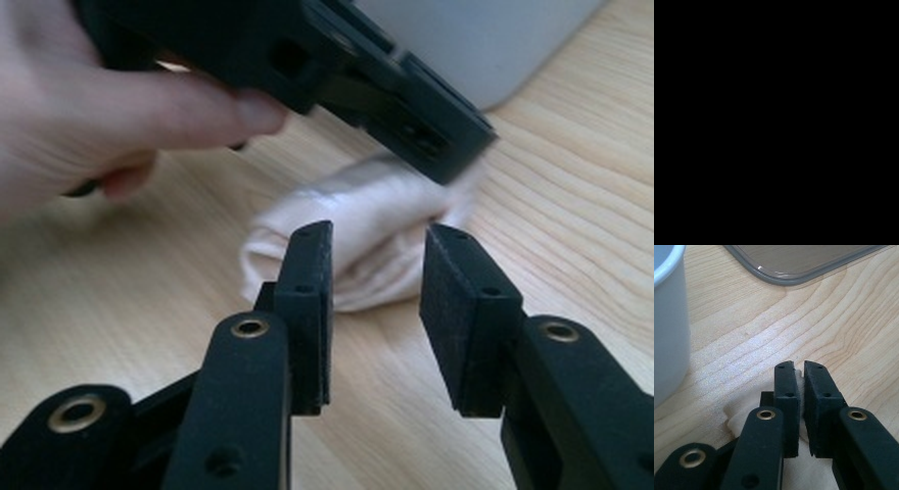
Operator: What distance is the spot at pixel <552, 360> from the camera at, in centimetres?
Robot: ~6.3 cm
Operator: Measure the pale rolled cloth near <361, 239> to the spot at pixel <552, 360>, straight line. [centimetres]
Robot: ~7.4 cm
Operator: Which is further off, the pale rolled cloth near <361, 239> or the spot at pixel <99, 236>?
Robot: The spot at pixel <99, 236>
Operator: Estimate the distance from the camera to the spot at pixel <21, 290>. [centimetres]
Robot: ~17.8 cm
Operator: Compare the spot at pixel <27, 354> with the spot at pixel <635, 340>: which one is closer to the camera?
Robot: The spot at pixel <635, 340>
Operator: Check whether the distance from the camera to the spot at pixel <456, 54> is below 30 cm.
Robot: Yes
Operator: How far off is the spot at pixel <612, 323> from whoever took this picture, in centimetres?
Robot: ~14.3 cm
